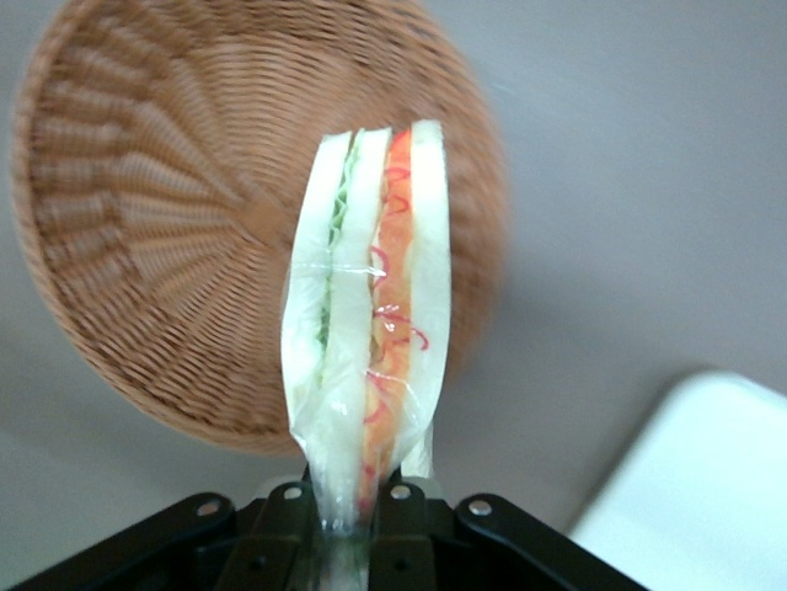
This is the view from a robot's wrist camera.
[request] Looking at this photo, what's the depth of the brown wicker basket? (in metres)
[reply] 0.310 m
